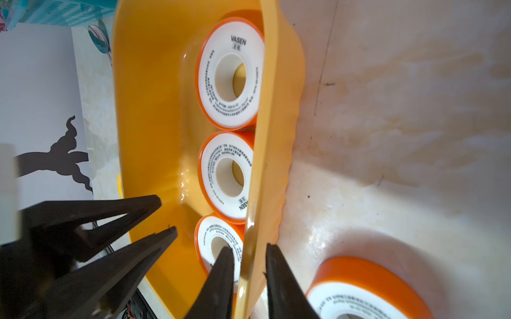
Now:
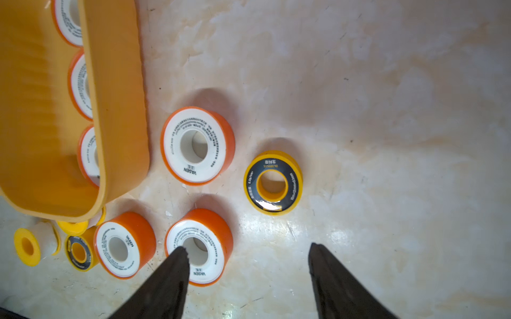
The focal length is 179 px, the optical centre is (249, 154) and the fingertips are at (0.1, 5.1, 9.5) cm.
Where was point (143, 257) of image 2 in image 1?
out of view
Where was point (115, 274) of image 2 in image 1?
out of view
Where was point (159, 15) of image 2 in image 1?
[340, 95]
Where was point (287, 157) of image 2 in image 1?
out of view
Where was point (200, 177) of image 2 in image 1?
out of view
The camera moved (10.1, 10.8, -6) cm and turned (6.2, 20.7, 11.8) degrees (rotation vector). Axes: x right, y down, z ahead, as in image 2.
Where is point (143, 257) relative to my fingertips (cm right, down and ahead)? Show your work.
In image 1: out of view, so can't triangulate
Depth ≈ 21.8 cm
Right of the camera ≈ -12.9 cm
Down from the camera ≈ 11.7 cm
Offset = (right, down, depth) - fingertips = (-12.9, 11.7, 21.8) - (0.1, 5.1, 9.5) = (-13.0, 6.6, 12.3) cm
Between the fingers? no
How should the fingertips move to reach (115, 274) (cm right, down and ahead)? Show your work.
In image 1: out of view, so can't triangulate
Depth ≈ 22.6 cm
Right of the camera ≈ -16.9 cm
Down from the camera ≈ 14.2 cm
Offset = (right, down, depth) - fingertips = (-16.9, 14.2, 22.6) - (0.1, 5.1, 9.5) = (-17.0, 9.1, 13.1) cm
Between the fingers? no
